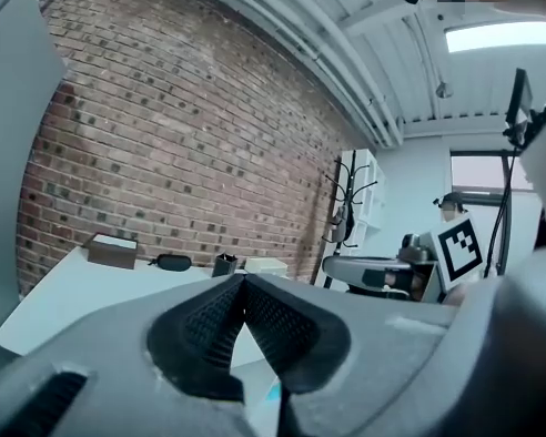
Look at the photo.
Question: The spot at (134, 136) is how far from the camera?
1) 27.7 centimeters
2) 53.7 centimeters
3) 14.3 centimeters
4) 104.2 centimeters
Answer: 2

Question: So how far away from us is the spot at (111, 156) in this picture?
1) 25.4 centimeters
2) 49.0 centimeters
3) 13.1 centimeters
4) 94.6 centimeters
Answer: 2

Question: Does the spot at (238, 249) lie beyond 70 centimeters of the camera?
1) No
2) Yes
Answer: 2

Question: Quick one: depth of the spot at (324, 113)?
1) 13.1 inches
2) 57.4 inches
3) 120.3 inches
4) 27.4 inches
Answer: 2

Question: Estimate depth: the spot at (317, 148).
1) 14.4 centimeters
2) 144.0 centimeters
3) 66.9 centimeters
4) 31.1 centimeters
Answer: 2

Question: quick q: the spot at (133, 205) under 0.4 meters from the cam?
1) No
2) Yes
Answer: 1

